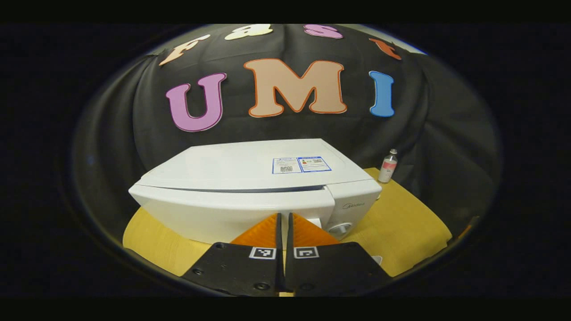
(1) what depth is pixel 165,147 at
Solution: About 49.6 centimeters from the camera.
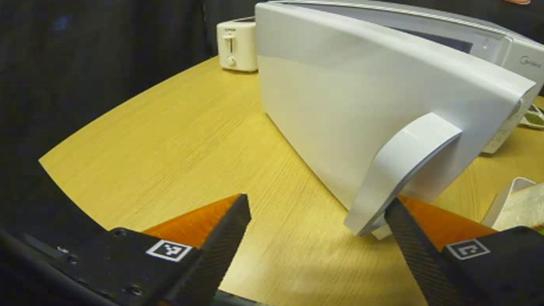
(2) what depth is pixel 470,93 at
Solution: About 8.6 centimeters from the camera.
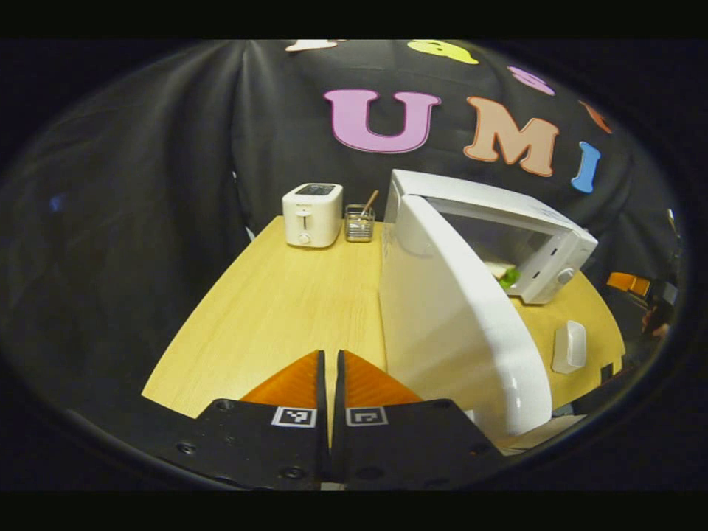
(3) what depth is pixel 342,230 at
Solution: About 71.2 centimeters from the camera.
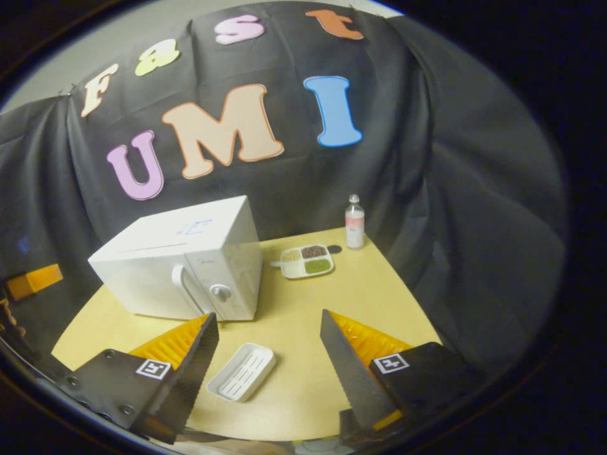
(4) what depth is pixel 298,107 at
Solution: About 54.8 centimeters from the camera.
